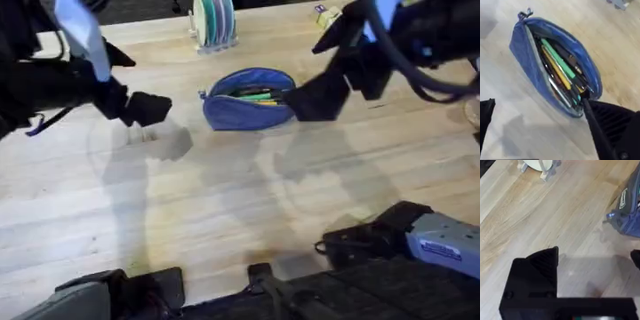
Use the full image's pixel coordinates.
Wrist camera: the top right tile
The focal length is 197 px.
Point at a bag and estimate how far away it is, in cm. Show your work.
Position in the image: (523, 51)
Edges: (517, 21), (582, 91)
Apparent size = √((582 - 517)² + (91 - 21)²) = 96 px
True size ≈ 19.6 cm
Distance from the camera = focal length · true size / apparent size = 197 · 19.6 / 96 = 40.2 cm
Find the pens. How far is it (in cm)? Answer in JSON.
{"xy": [558, 65], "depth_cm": 41.9}
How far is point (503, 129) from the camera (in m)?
0.432
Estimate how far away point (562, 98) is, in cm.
40.4
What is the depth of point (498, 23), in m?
0.464
